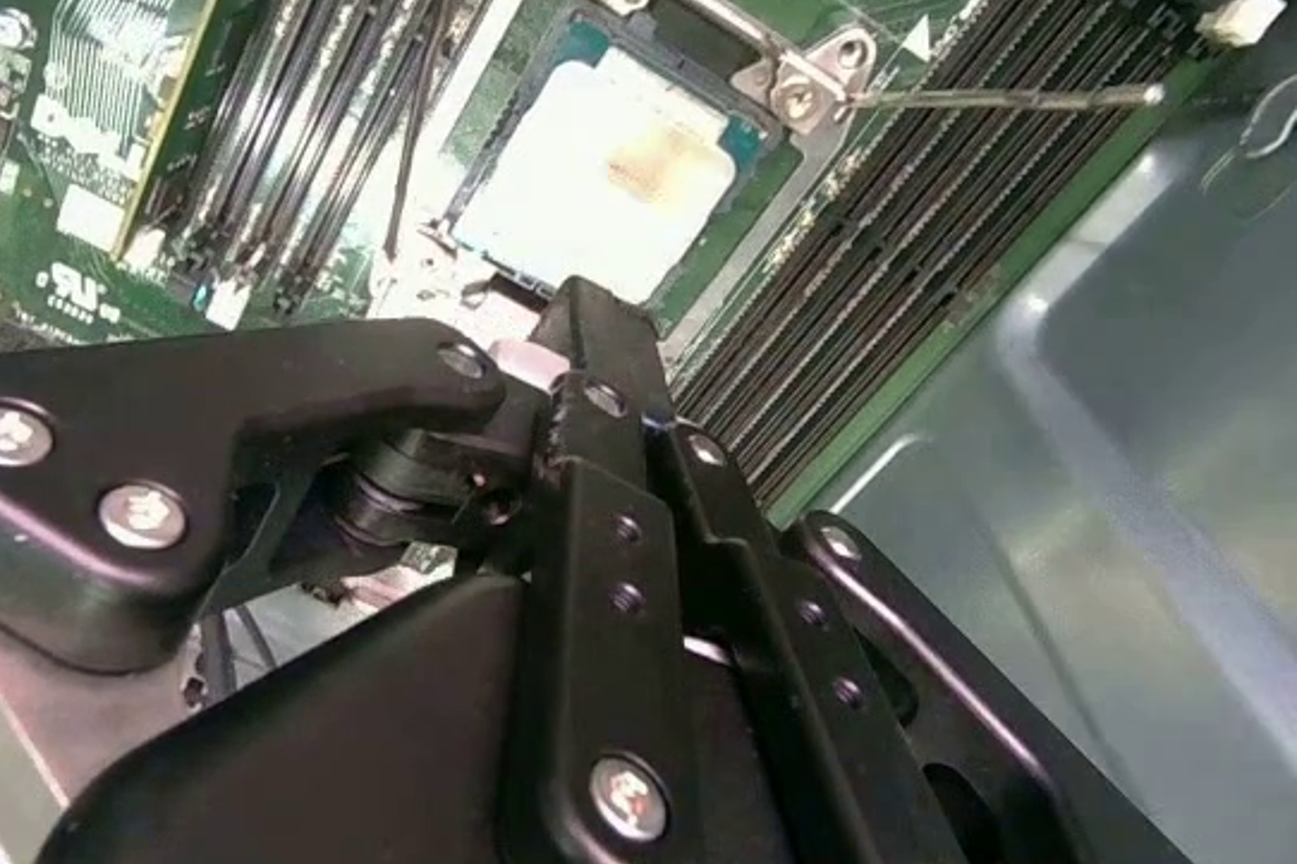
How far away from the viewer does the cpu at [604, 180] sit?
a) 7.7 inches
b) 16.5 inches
a
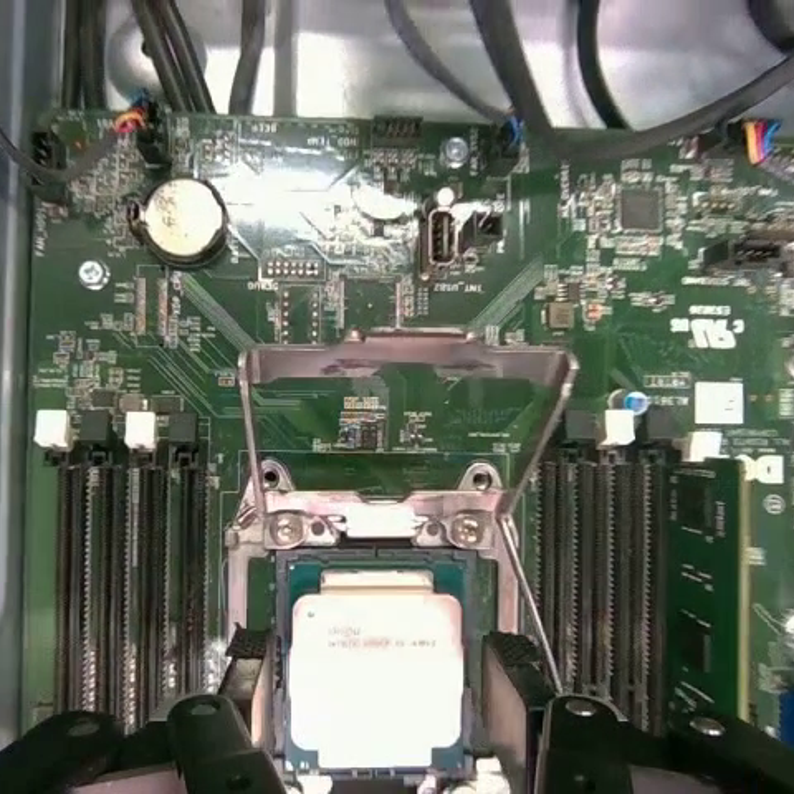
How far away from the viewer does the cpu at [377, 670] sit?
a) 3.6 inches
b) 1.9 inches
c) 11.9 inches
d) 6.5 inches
d
